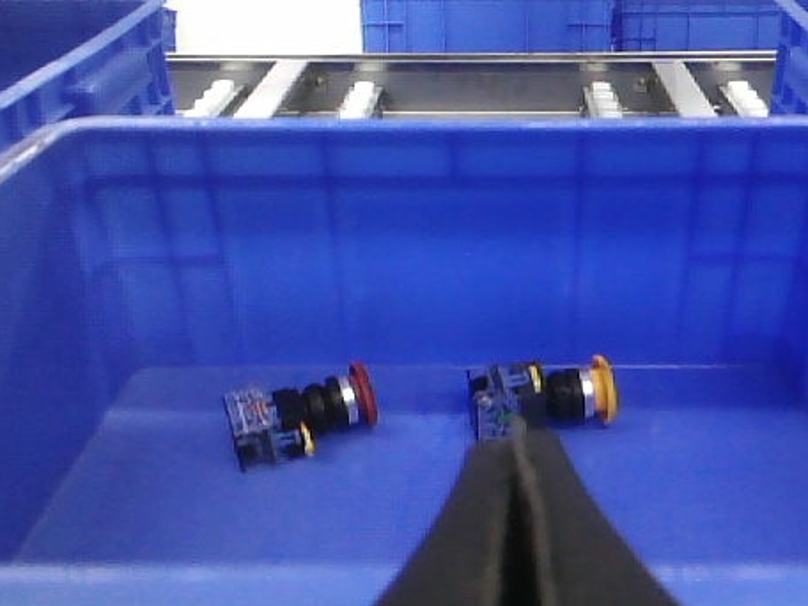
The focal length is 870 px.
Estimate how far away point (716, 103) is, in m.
1.14
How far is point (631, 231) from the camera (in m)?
0.50
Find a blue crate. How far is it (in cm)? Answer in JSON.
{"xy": [415, 13], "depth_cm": 148.1}
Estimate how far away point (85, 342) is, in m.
0.48
